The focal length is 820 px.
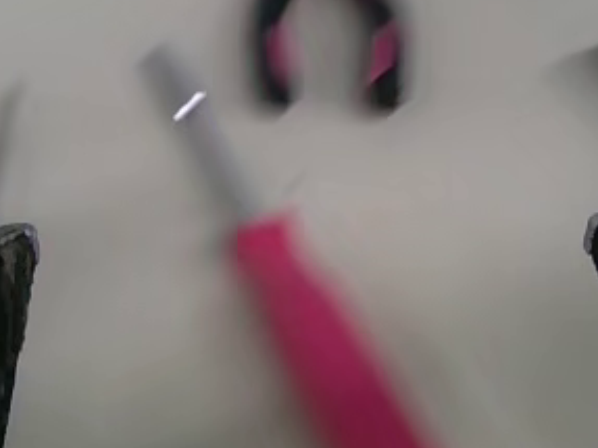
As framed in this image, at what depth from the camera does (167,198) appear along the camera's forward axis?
0.733 feet

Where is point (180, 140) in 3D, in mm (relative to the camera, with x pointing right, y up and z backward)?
(-35, 25, -239)

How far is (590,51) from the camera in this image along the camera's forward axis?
0.29 metres

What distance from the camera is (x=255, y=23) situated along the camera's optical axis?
0.27 metres

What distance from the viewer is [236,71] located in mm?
262

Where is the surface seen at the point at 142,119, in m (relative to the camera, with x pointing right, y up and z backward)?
(-0.047, 0.032, -0.244)

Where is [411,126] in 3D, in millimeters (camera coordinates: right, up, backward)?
(34, 30, -254)

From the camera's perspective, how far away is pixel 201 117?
24.7 cm

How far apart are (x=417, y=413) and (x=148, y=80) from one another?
5.22 inches

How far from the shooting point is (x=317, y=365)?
0.605ft

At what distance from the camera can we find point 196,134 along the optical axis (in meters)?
0.24

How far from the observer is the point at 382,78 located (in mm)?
257

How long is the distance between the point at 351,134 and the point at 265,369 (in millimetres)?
87

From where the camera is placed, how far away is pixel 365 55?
0.894 ft

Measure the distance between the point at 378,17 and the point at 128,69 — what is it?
3.37 inches
